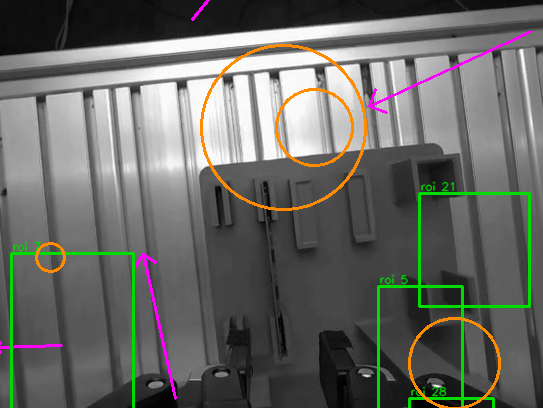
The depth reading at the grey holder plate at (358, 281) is 0.318 meters.
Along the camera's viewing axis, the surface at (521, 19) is 0.336 meters out.
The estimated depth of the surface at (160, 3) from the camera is 1.113 meters.
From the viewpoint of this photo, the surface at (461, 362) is 0.322 meters away.
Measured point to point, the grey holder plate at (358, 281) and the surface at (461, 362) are 0.111 meters apart.
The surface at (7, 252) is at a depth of 0.310 meters.
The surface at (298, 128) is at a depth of 0.325 meters.
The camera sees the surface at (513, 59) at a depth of 0.338 meters.
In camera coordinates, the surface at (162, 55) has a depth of 0.318 meters.
